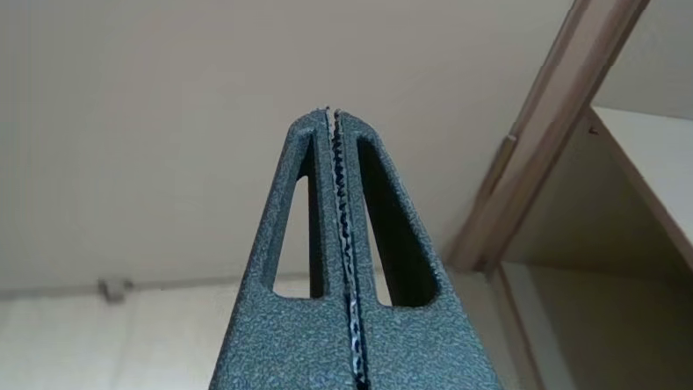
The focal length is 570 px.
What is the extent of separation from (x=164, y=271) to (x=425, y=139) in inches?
18.23

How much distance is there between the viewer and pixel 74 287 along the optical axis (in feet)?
2.854

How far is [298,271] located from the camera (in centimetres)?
95.8

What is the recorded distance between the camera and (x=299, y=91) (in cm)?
73.5

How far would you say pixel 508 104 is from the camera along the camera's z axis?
85.4cm

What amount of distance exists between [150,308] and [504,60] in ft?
2.153

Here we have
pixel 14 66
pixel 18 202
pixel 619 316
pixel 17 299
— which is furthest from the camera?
pixel 619 316

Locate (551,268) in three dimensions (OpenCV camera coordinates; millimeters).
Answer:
(351, 126, 1051)

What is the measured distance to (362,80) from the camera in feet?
2.462

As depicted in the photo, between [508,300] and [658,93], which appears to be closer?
[658,93]

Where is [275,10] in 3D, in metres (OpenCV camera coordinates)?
(-0.085, -0.215, 0.646)

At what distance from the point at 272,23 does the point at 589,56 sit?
43.4 cm

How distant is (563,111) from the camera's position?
0.853 metres

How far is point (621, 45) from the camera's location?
76.8cm

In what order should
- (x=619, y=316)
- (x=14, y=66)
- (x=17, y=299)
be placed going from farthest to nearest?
(x=619, y=316) > (x=17, y=299) > (x=14, y=66)

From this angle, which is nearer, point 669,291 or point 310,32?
point 310,32

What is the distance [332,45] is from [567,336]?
61.1 centimetres

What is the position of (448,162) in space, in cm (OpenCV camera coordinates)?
(15.3, -5.2, 90.4)

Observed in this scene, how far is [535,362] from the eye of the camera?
0.929m

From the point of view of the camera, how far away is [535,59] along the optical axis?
31.85 inches

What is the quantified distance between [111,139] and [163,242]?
0.705 feet

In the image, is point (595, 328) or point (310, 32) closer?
point (310, 32)

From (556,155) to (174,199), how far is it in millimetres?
574
